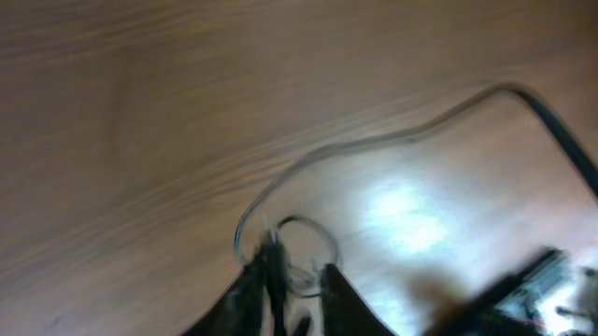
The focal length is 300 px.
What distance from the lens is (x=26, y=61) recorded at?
248 millimetres

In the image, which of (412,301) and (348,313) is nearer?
(348,313)

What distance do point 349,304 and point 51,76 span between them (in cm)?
31.0

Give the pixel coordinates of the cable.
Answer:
[273,266]

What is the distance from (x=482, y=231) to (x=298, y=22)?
1.322 feet

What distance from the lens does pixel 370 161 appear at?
0.38 m

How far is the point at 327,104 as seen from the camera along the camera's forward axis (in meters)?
0.35

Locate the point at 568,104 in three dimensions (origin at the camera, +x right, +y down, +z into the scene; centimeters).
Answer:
(45.9, -11.0, 51.3)

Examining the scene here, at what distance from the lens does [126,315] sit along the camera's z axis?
29.1cm

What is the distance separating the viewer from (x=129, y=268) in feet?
0.95

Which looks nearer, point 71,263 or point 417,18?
point 71,263

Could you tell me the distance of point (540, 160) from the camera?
0.50 m

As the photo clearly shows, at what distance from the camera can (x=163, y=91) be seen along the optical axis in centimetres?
28.7

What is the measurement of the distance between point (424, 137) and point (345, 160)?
0.12m

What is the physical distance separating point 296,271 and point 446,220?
232mm

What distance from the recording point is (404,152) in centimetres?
39.5

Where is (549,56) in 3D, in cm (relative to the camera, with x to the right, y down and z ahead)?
(40.4, -18.1, 48.5)

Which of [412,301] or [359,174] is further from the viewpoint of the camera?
[412,301]
